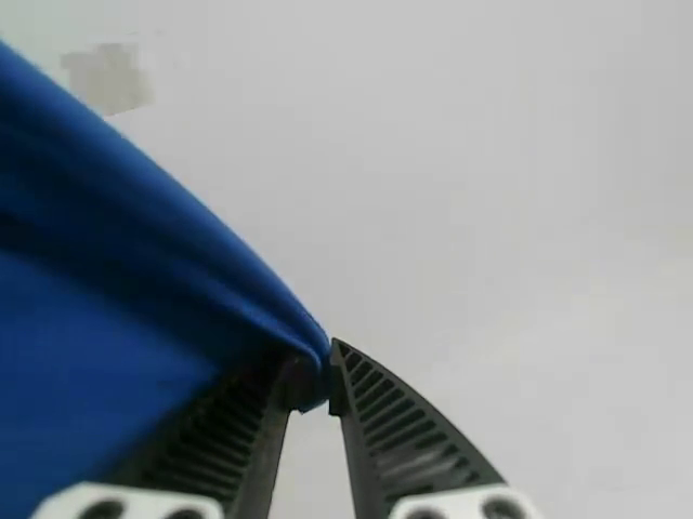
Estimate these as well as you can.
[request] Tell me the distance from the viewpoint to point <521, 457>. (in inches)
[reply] 14.6 inches
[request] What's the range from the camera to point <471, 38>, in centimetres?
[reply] 32.9 centimetres
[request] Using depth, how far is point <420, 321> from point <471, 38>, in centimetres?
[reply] 19.6 centimetres
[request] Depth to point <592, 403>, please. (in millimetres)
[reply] 377 millimetres
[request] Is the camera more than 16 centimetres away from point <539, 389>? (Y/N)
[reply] Y
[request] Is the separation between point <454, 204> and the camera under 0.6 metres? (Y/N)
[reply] Y
